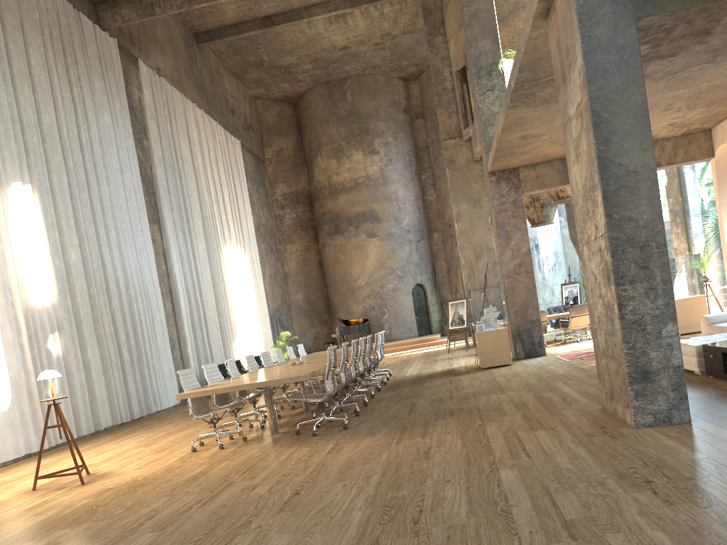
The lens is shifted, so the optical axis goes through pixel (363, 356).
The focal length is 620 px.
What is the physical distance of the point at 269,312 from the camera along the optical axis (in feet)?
78.9

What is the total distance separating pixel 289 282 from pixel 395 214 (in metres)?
5.46

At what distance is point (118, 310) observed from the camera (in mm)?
12771

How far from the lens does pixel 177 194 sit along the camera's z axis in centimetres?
1671

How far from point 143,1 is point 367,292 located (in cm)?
1461

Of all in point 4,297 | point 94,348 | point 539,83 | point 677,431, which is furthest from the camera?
point 94,348

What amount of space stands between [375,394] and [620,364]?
231 inches

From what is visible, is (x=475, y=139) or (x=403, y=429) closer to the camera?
(x=403, y=429)

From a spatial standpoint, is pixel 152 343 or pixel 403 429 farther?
pixel 152 343

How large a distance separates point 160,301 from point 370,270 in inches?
512

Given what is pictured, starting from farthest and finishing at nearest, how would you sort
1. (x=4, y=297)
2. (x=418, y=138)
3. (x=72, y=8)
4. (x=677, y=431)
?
(x=418, y=138) > (x=72, y=8) > (x=4, y=297) > (x=677, y=431)

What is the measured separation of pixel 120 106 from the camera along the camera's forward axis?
1426cm

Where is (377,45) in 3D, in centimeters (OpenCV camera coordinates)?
(52, -1177, 2354)

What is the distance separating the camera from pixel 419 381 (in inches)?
463

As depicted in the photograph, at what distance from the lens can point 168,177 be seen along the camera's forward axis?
16225 millimetres

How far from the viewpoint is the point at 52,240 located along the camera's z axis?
1099 cm

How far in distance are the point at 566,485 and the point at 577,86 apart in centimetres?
343

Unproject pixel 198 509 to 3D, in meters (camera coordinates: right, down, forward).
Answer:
(-1.29, 1.19, 4.87)

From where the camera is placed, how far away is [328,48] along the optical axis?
23167 mm

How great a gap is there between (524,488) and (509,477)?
32cm

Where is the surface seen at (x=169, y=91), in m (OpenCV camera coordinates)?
(-5.34, -7.29, 17.16)

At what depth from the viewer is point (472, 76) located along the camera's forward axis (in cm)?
1266

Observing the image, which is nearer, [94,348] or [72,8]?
[94,348]
